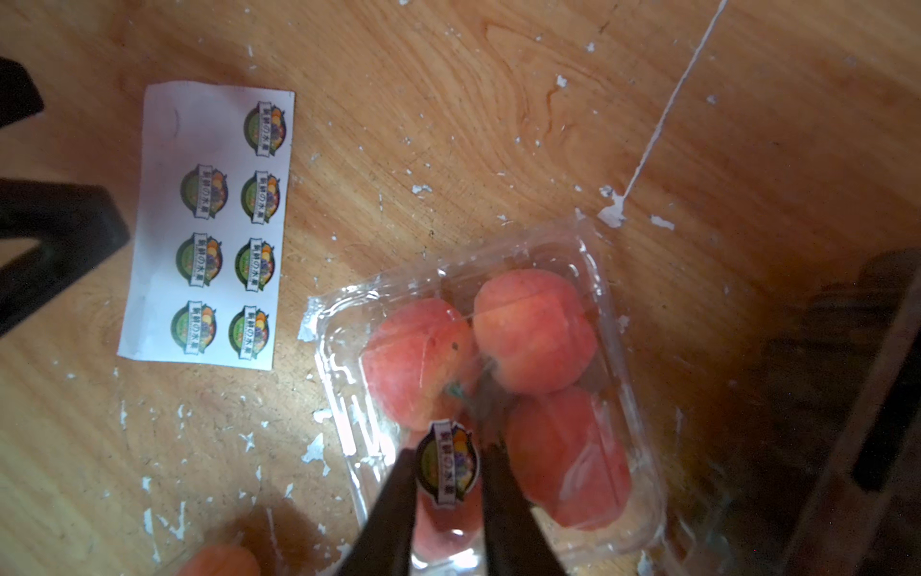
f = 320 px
Am I right that the white sticker sheet is wider than 0.1 m? True or false?
False.
how far away is the white sticker sheet from the camera in this shot
~0.151 m.
